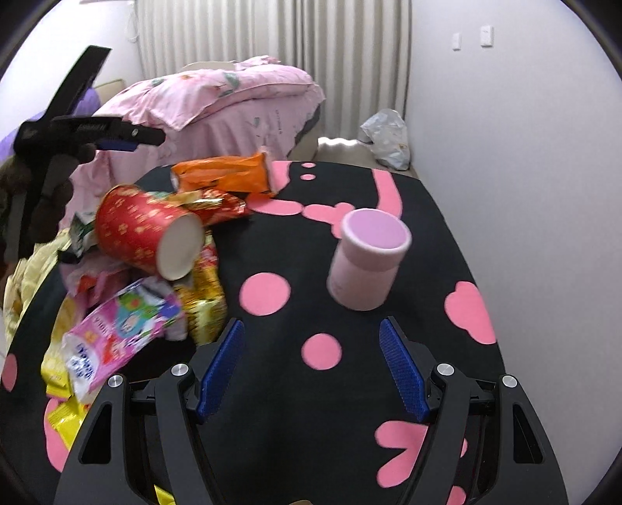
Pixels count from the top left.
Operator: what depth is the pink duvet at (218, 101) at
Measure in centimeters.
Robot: 39.8 centimeters.
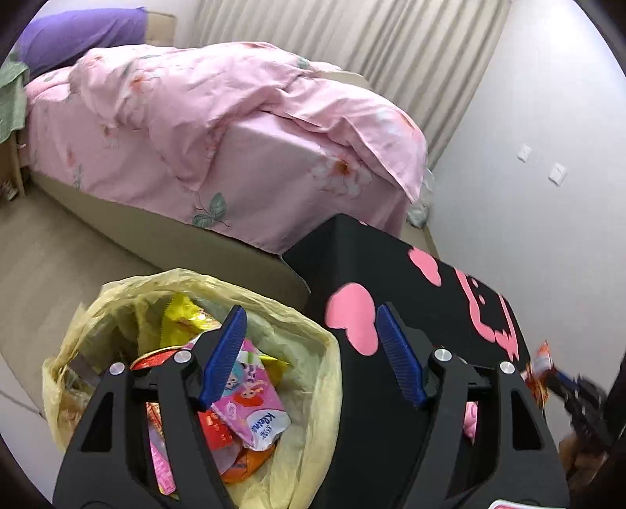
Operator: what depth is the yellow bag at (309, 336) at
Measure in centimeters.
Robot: 20.4 centimeters.
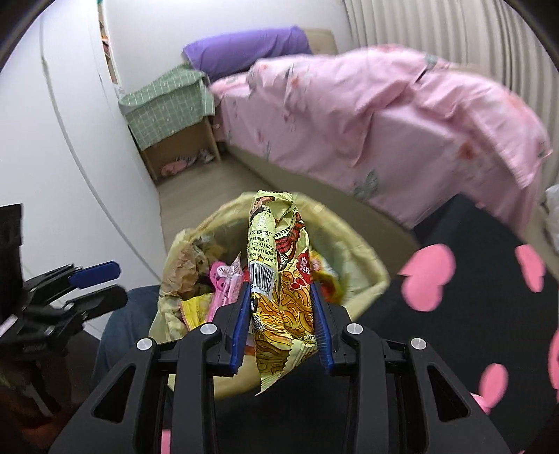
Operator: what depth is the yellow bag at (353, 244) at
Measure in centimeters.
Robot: 22.9 centimeters.
